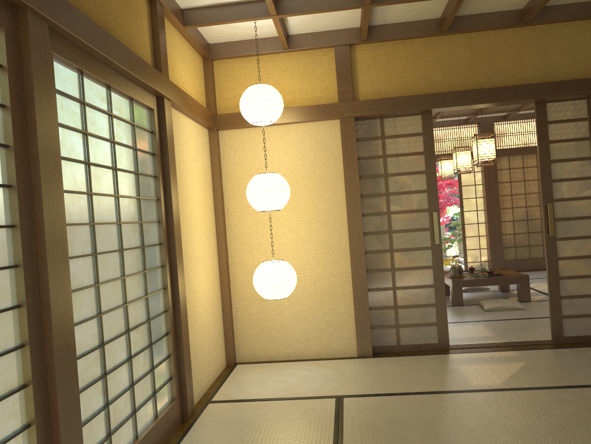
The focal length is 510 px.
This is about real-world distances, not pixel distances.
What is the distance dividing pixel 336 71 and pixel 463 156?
3.26 meters

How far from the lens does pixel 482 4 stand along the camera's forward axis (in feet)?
14.4

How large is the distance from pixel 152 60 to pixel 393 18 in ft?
7.39

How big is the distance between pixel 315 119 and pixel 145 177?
1991 millimetres

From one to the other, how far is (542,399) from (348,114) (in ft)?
9.14

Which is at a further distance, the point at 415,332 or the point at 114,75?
the point at 415,332

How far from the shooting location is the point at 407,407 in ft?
11.3

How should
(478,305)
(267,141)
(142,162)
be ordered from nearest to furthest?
(142,162), (267,141), (478,305)

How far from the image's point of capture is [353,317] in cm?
480

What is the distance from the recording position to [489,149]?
6.10 m

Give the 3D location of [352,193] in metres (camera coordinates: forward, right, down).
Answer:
(4.74, 0.53, -0.26)

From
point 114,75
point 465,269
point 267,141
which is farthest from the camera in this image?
point 465,269

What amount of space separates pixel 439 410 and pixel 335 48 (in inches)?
126

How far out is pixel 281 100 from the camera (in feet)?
13.5

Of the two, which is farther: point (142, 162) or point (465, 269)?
point (465, 269)

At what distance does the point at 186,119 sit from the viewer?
13.6 ft

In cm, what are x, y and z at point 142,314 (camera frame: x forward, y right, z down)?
(304, -91, 55)

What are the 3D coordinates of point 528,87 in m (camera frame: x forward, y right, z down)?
(4.56, 2.07, -1.19)

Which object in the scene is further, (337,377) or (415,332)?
(415,332)

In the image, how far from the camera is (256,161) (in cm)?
488

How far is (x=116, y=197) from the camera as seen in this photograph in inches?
111

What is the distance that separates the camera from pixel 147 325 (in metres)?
3.11

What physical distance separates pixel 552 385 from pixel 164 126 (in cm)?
328
